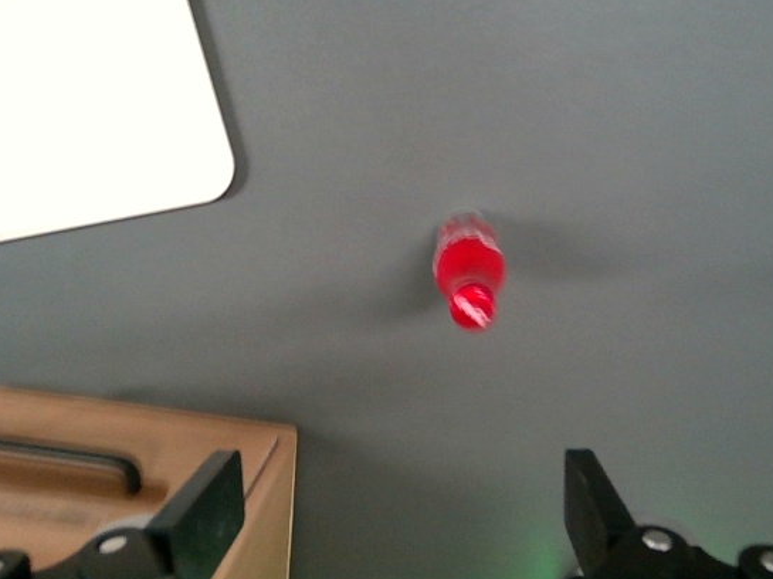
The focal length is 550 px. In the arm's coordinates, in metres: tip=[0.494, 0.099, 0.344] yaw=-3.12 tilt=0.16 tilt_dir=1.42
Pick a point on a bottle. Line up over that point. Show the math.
Bottle: pixel (468, 267)
Where the gripper would land: (432, 222)
Offset right in the picture ≈ 0.027 m
Offset up in the picture ≈ -0.004 m
Picture right, in the arm's axes = (cos(yaw), sin(yaw)) = (cos(-3.12), sin(-3.12)) = (-1.000, -0.022)
Picture up, in the arm's axes = (-sin(yaw), cos(yaw)) = (0.022, -1.000)
Move = offset right * picture right + offset up * picture up = 0.027 * (-1.000, -0.022) + (-0.004) * (0.022, -1.000) = (-0.027, 0.003) m
Goal = tip + move = (0.494, 0.099) + (-0.027, 0.003) = (0.467, 0.102) m
Length of the move = sqrt((-0.027)^2 + 0.003^2) = 0.027 m
Lined up already (within 0.02 m)? 0.027 >= 0.02, so no
